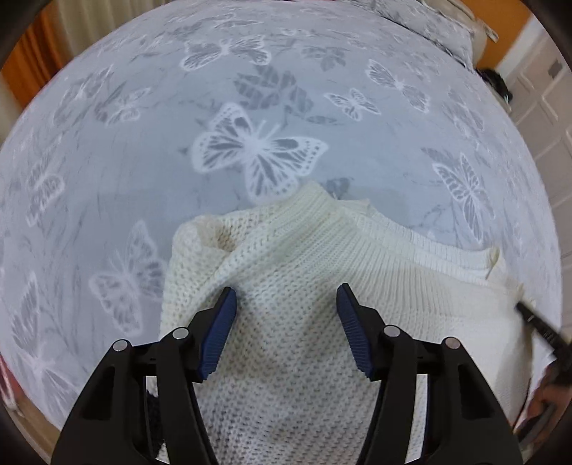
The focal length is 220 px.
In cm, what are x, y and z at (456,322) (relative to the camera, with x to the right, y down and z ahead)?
(13.6, 7.1, 12.4)

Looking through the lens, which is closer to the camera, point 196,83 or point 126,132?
point 126,132

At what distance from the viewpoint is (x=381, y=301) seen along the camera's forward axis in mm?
128

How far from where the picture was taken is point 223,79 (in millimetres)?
202

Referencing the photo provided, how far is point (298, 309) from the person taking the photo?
11.4 cm

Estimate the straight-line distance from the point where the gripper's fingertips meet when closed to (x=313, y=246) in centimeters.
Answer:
3.1

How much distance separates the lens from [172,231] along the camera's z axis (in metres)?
0.139

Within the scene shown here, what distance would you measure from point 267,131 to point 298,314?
152 millimetres

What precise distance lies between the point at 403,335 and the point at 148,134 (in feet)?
0.777

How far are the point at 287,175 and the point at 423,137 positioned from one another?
0.198m

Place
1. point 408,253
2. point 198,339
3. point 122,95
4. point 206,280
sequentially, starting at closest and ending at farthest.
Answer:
point 198,339
point 206,280
point 408,253
point 122,95

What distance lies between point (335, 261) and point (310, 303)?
32 mm

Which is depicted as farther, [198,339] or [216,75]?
[216,75]

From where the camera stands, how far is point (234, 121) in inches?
7.10

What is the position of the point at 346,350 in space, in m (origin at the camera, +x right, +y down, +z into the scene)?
(0.032, 0.062, 0.101)

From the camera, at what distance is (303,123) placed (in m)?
0.190

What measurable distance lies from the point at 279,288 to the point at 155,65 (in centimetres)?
33.6

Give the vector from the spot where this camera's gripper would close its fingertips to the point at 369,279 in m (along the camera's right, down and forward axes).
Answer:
(0.055, -0.004, 0.002)

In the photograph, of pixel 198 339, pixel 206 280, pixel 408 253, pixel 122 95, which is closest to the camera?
pixel 198 339

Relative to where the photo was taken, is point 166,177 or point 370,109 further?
point 370,109

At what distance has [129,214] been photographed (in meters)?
0.137

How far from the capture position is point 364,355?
0.070 metres

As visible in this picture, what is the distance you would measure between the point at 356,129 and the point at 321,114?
39 millimetres

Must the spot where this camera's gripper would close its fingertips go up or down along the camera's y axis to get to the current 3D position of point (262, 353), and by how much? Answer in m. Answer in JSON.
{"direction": "down", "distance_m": 0.028}

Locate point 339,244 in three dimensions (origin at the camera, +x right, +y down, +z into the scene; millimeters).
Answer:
(35, 8, 138)

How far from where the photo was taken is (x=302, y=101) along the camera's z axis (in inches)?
7.99

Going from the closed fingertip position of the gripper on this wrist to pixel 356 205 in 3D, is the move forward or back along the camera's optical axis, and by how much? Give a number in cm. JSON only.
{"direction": "forward", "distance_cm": 2.4}
